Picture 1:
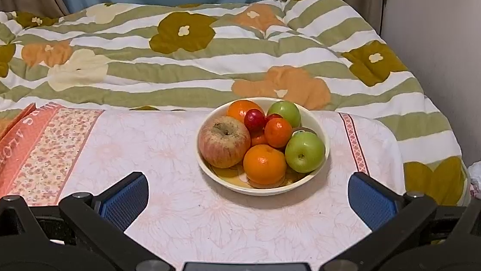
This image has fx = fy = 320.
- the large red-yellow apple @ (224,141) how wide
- 74 millimeters
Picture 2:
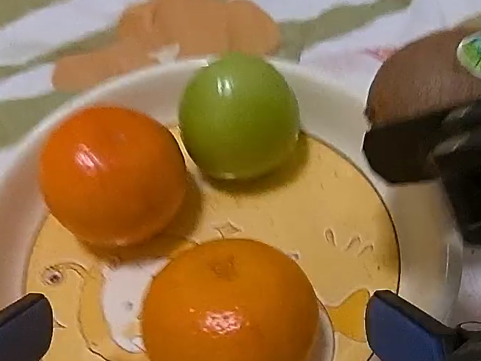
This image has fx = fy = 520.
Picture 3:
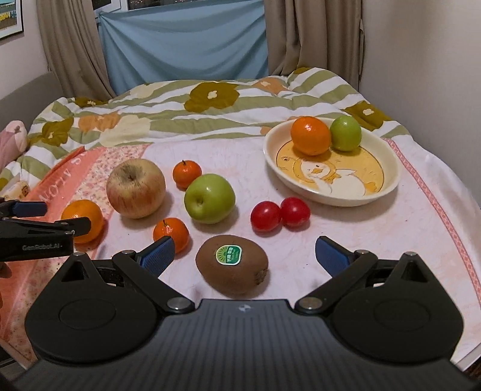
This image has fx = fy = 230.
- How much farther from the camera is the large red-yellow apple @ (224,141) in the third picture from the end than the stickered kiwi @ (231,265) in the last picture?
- 253 millimeters
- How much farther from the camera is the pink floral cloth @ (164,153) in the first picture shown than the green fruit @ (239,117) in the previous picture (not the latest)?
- 276 millimeters
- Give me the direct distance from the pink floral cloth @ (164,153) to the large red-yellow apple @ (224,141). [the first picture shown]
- 126 millimeters
